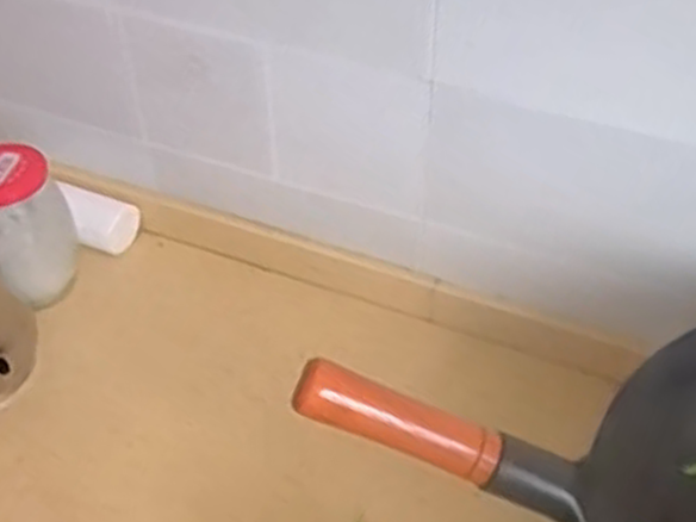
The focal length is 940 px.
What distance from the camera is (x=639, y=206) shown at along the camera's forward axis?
783 millimetres

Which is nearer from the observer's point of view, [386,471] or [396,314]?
[386,471]

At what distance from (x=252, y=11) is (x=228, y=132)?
0.496 ft

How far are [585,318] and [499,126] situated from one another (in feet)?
0.682

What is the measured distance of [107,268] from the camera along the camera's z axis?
40.50 inches

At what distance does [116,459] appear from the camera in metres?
0.859

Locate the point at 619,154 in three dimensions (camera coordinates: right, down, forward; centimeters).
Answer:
(21.6, -8.5, 76.3)

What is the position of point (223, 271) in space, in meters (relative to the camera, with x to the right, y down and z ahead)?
(-0.138, 0.011, 1.040)

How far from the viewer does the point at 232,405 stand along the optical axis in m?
0.910

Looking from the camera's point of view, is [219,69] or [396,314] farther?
[396,314]

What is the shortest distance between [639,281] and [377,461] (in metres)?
0.278

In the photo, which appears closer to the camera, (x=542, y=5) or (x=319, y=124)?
(x=542, y=5)

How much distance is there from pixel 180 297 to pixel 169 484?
0.240 metres

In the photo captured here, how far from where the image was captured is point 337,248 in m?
0.982

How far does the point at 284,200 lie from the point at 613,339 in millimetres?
351

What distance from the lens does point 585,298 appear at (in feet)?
2.834

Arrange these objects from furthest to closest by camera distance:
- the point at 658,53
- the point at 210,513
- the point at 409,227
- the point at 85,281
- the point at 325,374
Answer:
the point at 85,281 → the point at 409,227 → the point at 210,513 → the point at 658,53 → the point at 325,374

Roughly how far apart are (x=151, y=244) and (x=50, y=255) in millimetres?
128

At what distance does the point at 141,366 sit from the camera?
0.946 m

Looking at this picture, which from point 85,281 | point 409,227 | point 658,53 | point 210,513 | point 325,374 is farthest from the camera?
point 85,281

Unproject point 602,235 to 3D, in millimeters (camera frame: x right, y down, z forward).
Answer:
(217, -22, 817)

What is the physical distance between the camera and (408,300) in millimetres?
961

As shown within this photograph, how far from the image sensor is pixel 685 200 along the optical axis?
75.8 centimetres
